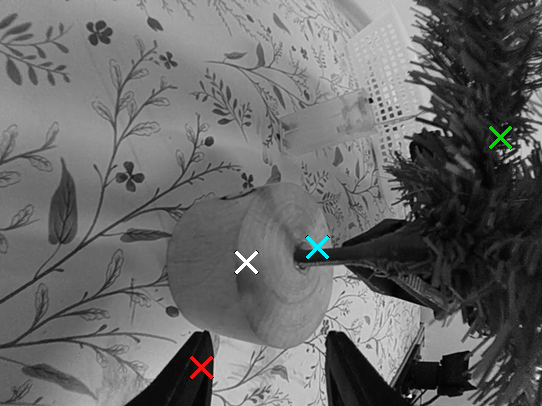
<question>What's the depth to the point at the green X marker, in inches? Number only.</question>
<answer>2.7</answer>
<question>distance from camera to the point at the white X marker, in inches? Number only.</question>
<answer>4.3</answer>
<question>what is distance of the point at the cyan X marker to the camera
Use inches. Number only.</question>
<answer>5.9</answer>
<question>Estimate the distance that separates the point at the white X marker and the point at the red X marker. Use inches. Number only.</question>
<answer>1.7</answer>
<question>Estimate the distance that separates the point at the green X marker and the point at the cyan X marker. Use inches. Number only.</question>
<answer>4.1</answer>
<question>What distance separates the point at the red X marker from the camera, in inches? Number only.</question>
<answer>3.2</answer>
